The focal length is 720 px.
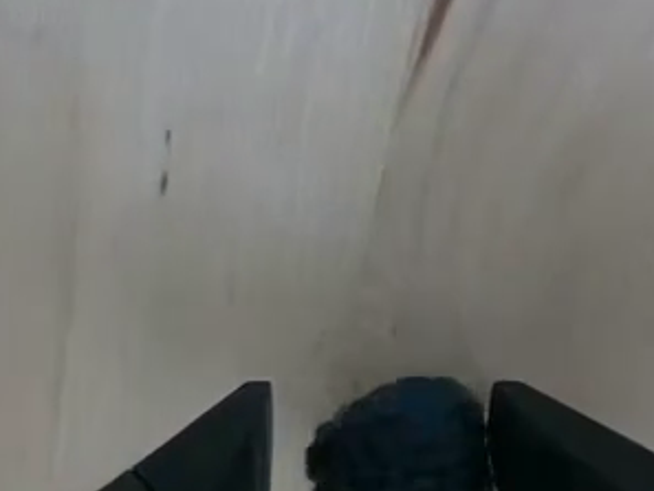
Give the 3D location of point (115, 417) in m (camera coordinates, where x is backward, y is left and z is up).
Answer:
(-0.118, 0.036, -0.029)

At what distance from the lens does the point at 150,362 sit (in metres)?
0.116

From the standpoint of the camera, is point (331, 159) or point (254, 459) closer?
point (254, 459)

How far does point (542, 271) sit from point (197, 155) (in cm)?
5.5

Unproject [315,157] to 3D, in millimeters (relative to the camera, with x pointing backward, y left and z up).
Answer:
(-109, 2, 13)

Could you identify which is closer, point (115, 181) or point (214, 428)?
point (214, 428)

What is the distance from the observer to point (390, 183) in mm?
108

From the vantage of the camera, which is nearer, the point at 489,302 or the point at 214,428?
the point at 214,428

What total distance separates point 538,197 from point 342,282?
32 mm

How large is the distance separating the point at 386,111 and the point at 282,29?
0.019 metres

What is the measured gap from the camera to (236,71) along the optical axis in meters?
0.108

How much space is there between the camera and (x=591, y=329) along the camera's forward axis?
10.8 cm

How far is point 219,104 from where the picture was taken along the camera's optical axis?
0.109m

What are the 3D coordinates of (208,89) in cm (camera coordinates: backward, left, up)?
(-10.9, 1.8, 2.4)

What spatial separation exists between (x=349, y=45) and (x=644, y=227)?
0.165 ft

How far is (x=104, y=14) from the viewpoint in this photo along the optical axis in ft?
0.357

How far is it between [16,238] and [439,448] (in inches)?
2.96

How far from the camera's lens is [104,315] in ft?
0.381

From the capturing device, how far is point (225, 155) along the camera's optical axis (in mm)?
110

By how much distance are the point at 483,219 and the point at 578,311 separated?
2.0 cm

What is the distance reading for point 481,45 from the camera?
4.08 inches
